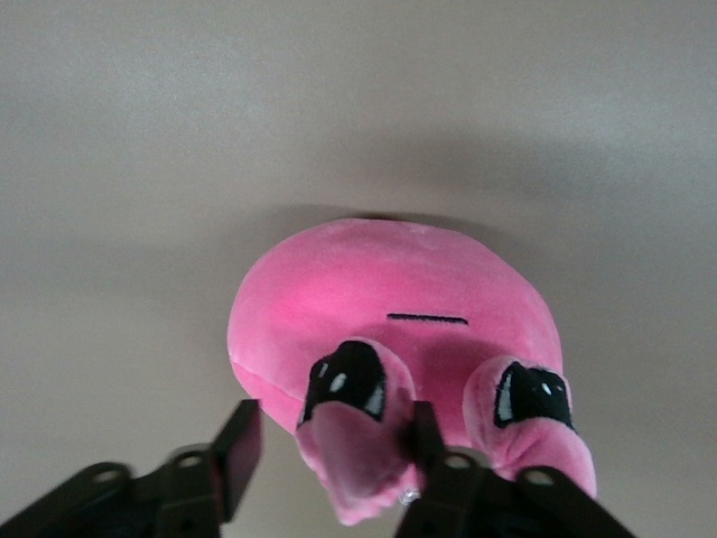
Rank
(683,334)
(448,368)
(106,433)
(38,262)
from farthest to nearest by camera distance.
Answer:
1. (106,433)
2. (683,334)
3. (38,262)
4. (448,368)

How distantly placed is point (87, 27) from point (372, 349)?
260 millimetres

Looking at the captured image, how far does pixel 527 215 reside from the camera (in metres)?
0.30

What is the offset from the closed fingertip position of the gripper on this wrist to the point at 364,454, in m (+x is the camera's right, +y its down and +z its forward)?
(0.011, -0.005, -0.027)

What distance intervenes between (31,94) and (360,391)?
0.28m

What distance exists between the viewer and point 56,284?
31.0 centimetres

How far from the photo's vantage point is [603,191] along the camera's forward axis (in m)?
0.29

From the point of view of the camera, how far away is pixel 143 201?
291 mm

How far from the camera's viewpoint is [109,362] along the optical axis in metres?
0.33

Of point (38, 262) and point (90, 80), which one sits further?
point (38, 262)

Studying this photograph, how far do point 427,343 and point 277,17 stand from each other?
21.1 centimetres

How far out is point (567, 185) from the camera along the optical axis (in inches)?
11.47

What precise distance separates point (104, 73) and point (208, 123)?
0.07 m

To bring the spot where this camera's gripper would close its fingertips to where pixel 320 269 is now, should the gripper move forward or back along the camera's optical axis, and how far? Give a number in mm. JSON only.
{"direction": "forward", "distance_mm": 41}

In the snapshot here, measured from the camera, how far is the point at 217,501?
9.2cm

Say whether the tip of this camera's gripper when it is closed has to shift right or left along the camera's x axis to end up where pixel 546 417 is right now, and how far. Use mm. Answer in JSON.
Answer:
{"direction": "right", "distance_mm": 71}

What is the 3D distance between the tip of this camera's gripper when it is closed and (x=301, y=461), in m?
0.23

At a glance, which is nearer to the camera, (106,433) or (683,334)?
(683,334)

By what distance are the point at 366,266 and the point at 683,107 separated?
24.1 centimetres

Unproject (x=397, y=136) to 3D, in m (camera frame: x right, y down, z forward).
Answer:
(0.023, -0.089, 0.280)

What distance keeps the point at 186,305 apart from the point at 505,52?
0.898ft

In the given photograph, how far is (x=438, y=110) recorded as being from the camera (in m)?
0.28

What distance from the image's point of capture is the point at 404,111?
0.28m

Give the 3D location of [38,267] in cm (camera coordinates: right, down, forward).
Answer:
(-23.0, -0.5, 30.6)

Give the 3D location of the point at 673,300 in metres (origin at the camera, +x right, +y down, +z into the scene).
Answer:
(0.232, 0.020, 0.321)

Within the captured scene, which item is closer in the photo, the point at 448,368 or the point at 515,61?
the point at 448,368

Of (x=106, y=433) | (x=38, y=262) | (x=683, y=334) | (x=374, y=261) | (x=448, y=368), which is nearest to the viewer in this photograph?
(x=448, y=368)
